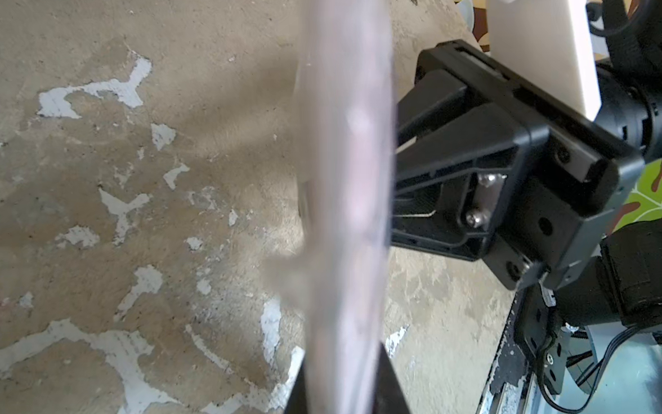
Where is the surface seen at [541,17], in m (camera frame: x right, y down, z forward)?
(0.071, -0.060, 0.118)

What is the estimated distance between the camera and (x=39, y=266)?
169 millimetres

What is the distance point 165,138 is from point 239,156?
0.045 m

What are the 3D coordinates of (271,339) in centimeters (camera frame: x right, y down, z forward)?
(-3.3, 6.7, 22.5)

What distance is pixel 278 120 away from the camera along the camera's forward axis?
271mm

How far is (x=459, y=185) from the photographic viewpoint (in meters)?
0.149

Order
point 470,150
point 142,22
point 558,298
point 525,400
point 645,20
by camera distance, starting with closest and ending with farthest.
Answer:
point 470,150
point 645,20
point 142,22
point 525,400
point 558,298

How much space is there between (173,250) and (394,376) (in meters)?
0.153

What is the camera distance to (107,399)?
0.174m

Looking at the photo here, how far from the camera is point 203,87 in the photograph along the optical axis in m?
0.239

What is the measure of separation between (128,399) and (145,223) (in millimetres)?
72

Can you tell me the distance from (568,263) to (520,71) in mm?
73

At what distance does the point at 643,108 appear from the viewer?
0.158 meters

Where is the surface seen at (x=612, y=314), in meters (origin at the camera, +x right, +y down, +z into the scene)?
(0.276, 0.096, 0.374)

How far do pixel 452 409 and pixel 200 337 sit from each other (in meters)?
0.202

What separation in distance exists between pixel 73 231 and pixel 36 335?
4.0 centimetres

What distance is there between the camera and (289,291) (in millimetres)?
230

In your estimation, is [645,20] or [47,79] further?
[47,79]

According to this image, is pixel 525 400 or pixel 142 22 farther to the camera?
pixel 525 400

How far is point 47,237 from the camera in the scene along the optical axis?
6.82 inches

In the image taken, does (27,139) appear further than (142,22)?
No

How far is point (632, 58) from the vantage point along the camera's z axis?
159 mm

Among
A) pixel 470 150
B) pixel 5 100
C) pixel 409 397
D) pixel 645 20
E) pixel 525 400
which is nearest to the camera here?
pixel 470 150
